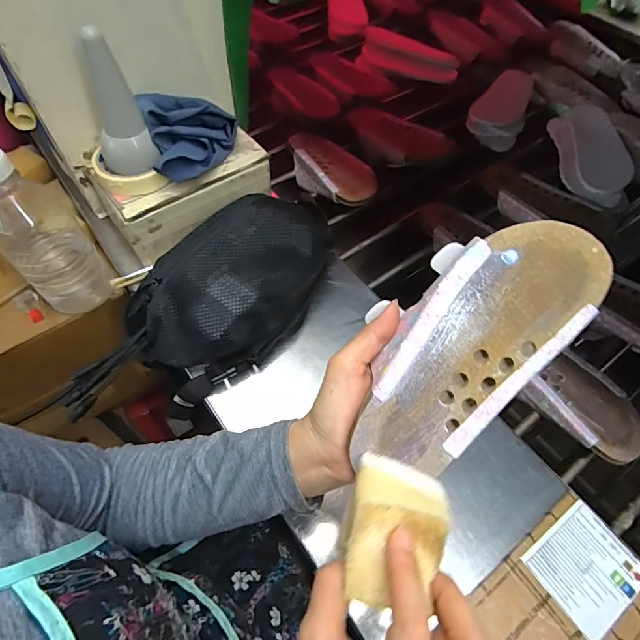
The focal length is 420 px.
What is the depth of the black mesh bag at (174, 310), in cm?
45.8
